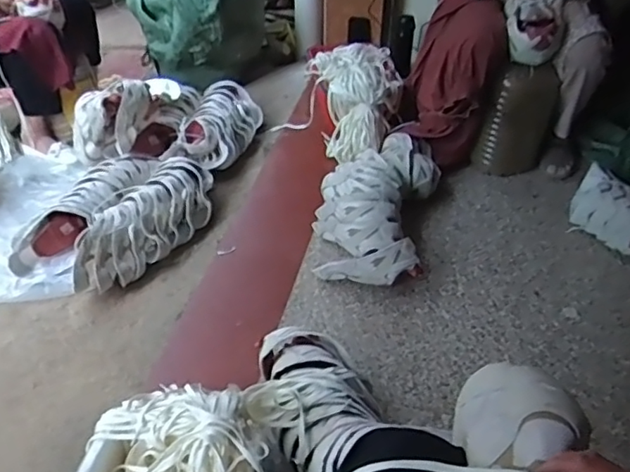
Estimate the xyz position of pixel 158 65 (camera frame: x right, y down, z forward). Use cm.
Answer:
(-60.1, -65.4, 219.1)

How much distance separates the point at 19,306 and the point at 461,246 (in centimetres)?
109.6

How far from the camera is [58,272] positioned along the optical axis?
4.603ft

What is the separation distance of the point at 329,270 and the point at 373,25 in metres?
1.260

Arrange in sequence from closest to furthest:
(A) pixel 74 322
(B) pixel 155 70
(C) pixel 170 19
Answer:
(A) pixel 74 322, (C) pixel 170 19, (B) pixel 155 70

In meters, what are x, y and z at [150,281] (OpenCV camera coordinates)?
(-0.398, 0.111, 1.372)

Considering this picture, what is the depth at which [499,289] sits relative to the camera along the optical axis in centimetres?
130.3

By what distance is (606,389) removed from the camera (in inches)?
46.66

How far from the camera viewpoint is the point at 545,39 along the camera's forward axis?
1.413 m

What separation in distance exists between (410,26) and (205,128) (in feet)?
3.061

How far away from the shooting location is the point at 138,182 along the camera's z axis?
1.504 metres

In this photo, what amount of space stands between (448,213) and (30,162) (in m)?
1.340

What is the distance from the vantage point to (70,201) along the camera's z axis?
145.9cm

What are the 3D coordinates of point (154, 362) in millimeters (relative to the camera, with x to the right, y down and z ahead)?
(-333, 263, 1166)

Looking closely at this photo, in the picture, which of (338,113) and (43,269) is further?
(338,113)

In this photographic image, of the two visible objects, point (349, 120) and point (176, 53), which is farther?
point (176, 53)

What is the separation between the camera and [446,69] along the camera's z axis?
5.051ft

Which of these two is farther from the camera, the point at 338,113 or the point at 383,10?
the point at 383,10

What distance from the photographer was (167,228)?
4.636ft

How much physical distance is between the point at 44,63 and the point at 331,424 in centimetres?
144.9

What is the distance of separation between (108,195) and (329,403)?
34.53 inches

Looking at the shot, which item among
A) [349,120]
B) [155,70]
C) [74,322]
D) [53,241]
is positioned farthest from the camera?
[155,70]

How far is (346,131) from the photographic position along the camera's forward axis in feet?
5.470
